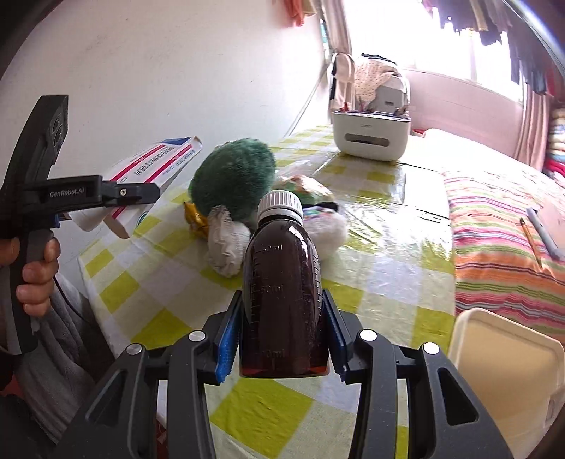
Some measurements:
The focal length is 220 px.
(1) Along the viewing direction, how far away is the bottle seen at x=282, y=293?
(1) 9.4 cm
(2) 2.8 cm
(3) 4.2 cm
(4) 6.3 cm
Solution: 1
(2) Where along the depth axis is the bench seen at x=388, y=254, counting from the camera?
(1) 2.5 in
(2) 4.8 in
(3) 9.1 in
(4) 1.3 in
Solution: 3
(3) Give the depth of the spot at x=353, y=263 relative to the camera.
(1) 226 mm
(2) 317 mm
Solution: 1
